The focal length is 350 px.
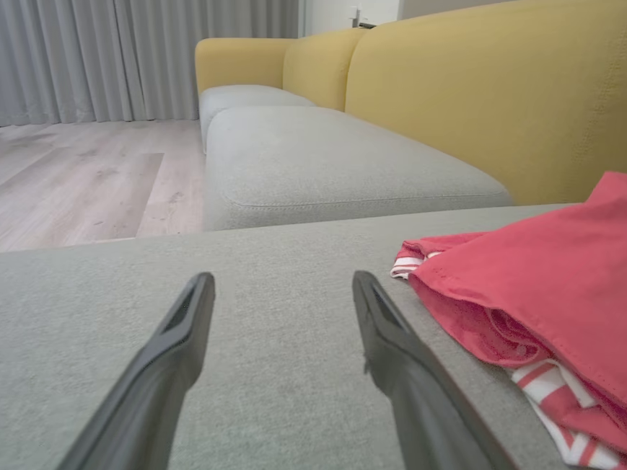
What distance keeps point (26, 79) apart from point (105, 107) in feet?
2.16

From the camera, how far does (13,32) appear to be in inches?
104.37

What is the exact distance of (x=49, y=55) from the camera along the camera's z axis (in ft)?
9.15

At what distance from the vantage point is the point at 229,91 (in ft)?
6.74

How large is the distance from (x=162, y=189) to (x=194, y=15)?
7.413ft

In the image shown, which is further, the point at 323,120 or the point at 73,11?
the point at 73,11

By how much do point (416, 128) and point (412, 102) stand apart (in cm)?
8.7

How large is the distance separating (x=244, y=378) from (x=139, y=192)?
153.4 cm

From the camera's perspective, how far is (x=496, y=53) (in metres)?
0.79

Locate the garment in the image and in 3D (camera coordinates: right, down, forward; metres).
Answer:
(577, 290), at (0.146, 0.031, 0.202)

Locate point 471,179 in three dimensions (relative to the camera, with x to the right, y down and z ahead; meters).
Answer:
(0.286, -0.101, 0.673)

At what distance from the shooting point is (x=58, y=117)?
299.8 centimetres

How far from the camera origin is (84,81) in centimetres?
295.0

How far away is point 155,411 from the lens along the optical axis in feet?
0.20

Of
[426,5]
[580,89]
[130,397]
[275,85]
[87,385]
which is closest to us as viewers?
[130,397]

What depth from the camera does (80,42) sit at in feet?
9.29

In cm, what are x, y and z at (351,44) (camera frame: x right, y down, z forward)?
(15.9, -81.1, 154.9)

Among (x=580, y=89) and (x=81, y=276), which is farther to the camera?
(x=580, y=89)
